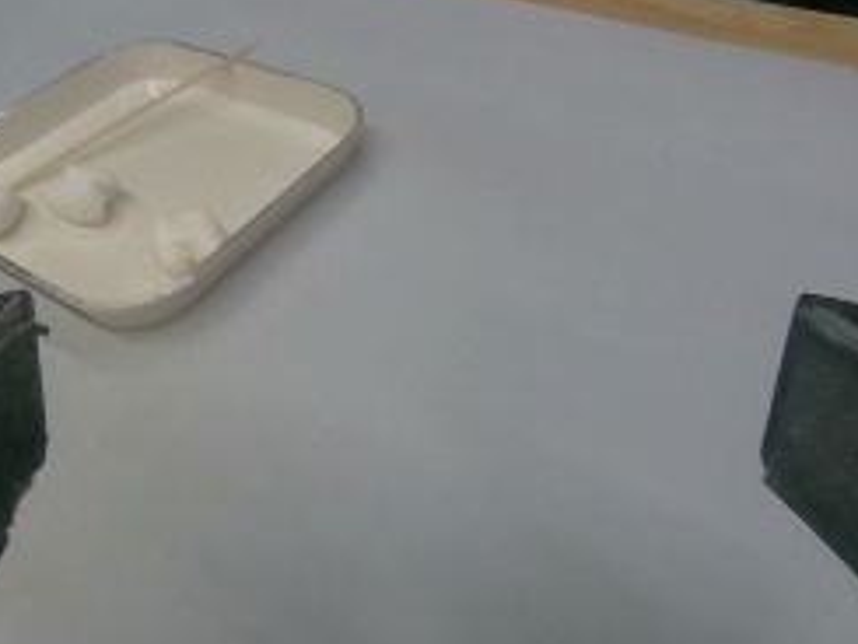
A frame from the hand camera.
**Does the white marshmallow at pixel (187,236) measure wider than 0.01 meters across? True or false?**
true

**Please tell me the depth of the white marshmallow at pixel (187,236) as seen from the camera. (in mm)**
It's 275 millimeters away.

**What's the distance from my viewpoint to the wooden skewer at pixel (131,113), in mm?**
It's 362 millimeters away.

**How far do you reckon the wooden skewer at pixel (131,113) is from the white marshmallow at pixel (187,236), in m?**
Roughly 0.12 meters in a straight line.

